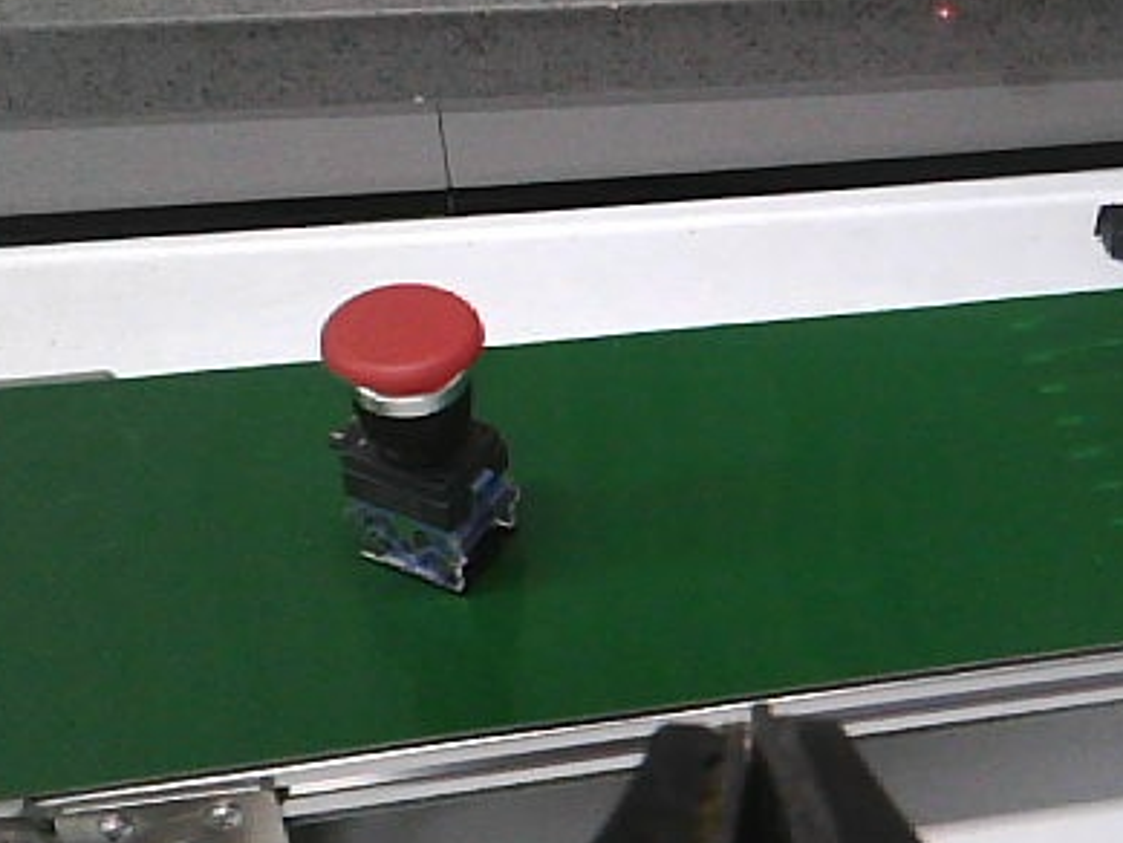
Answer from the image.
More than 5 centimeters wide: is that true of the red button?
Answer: no
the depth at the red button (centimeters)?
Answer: 32.9
